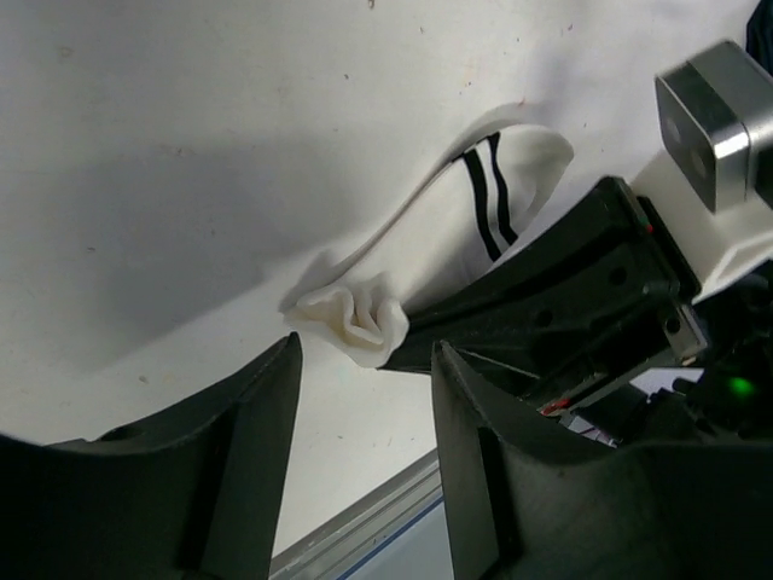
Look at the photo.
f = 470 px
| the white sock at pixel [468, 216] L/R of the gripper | right |
